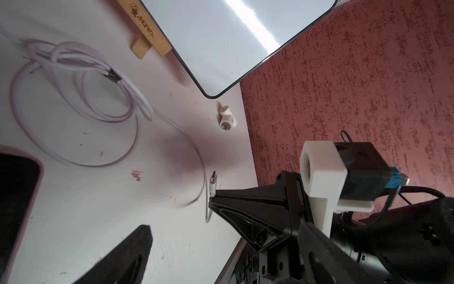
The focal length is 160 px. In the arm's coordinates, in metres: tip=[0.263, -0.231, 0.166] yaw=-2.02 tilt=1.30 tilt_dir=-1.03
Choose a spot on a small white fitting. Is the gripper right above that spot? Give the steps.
Small white fitting: pixel (227, 122)
Spot straight below the gripper: (84, 229)
Offset right in the image: about 0.259 m
Offset up in the image: about 0.258 m
Image right, in the arm's axes = (cos(yaw), sin(yaw)) = (cos(-2.02), sin(-2.02)) = (-0.434, -0.901)
Image up, in the arm's axes = (-sin(yaw), cos(yaw)) = (0.901, -0.434)
Move = offset right * image right + offset up * image up = 0.259 * (-0.434, -0.901) + 0.258 * (0.901, -0.434) = (0.120, -0.345) m
New position = tip + move = (0.263, -0.231) + (0.120, -0.345) = (0.383, -0.576) m
Length of the move = sqrt(0.120^2 + (-0.345)^2) = 0.365 m
Lined up (within 0.02 m)? 0.365 >= 0.02, so no
